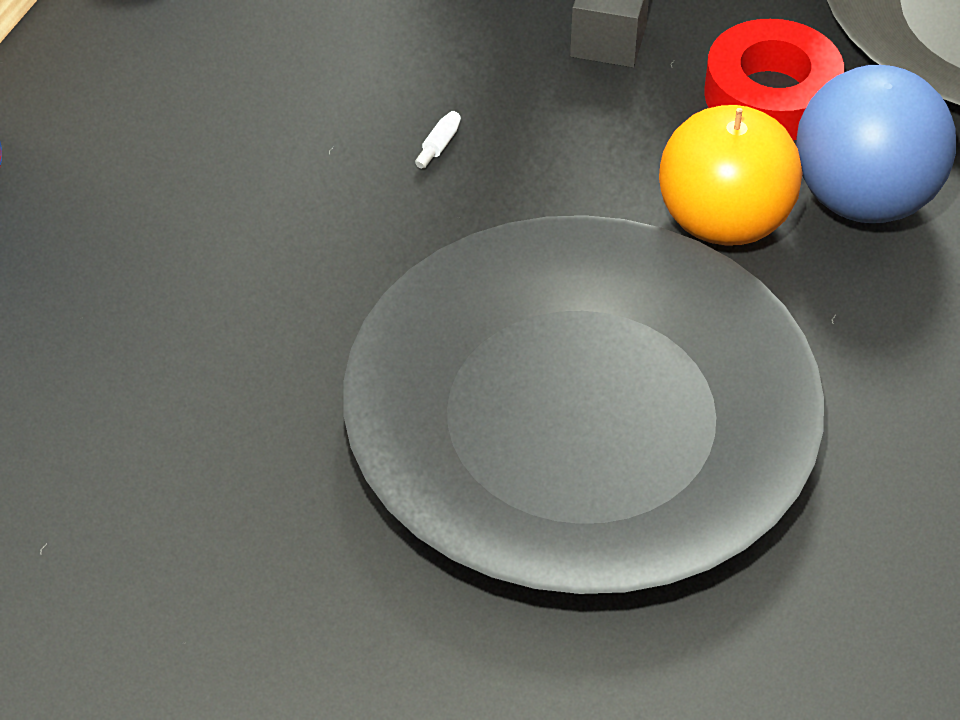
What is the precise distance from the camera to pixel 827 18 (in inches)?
37.07

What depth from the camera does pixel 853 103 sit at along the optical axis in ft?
2.669

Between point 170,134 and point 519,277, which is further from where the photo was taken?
point 170,134

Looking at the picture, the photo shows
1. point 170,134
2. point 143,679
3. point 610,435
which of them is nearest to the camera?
point 143,679

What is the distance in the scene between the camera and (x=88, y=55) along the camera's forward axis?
0.925 m

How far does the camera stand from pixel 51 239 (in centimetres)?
85.1

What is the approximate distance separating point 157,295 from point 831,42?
12.83 inches

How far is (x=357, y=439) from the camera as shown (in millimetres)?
760

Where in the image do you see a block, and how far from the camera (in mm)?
(608, 30), 906 mm

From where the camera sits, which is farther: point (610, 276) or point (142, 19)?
point (142, 19)

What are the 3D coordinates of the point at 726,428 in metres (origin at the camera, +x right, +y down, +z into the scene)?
(0.097, 0.027, 0.779)

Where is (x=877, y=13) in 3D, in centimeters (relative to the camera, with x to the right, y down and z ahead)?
(18.6, -16.2, 92.8)

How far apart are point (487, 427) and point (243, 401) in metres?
0.099

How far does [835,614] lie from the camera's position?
0.732m

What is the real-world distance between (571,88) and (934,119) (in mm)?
176

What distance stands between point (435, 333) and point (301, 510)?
0.095 meters

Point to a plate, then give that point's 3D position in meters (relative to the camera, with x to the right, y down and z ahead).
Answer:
(583,404), at (0.041, 0.018, 0.789)

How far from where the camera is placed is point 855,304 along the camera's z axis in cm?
82.8

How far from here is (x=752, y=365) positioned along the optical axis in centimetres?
79.2
